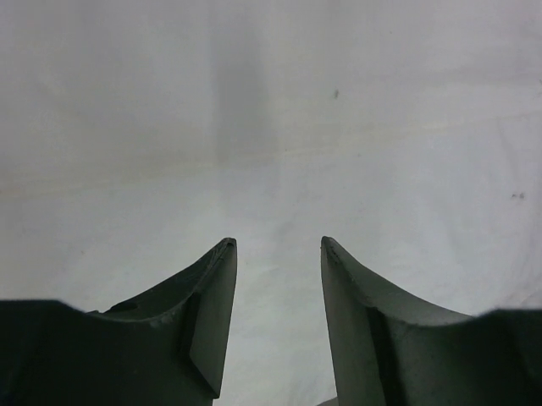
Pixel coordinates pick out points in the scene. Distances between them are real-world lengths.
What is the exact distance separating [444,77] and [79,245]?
258 millimetres

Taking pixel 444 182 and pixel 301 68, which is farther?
pixel 444 182

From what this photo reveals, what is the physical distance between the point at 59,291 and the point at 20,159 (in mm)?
78

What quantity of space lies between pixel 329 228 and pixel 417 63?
0.415ft

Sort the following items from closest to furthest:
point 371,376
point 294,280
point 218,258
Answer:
point 371,376
point 218,258
point 294,280

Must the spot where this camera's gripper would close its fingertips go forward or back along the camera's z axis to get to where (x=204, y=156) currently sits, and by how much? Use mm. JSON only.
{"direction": "forward", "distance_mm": 43}

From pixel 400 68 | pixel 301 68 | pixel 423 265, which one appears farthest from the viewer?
pixel 423 265

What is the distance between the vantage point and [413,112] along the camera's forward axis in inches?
9.06

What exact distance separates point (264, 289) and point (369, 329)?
0.570 feet

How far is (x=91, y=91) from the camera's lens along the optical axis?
162 millimetres

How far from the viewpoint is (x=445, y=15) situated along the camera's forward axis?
0.212 meters

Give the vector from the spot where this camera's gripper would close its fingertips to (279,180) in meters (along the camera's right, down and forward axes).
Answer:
(0.001, -0.034, 0.064)

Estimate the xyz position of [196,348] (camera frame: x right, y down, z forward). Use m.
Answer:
(-0.020, 0.036, 0.082)

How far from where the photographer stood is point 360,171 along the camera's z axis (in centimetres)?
23.2

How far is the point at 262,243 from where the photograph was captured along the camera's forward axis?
8.83 inches

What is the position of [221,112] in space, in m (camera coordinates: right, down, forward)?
(-0.030, -0.051, 0.187)

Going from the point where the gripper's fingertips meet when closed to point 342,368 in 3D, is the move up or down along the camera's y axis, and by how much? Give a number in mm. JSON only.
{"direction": "down", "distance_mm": 32}

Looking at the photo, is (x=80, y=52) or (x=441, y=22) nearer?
(x=80, y=52)

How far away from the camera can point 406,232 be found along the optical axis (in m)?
0.267

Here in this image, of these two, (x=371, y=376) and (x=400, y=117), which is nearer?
(x=371, y=376)

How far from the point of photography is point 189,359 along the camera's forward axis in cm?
7.6

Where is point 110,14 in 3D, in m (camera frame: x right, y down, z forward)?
(-0.078, -0.089, 0.155)

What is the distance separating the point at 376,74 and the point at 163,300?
19.2cm

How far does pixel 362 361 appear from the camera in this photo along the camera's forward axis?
0.077 meters

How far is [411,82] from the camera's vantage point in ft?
0.726

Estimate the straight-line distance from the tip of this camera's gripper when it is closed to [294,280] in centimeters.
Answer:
10.4

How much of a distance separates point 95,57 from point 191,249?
0.117m
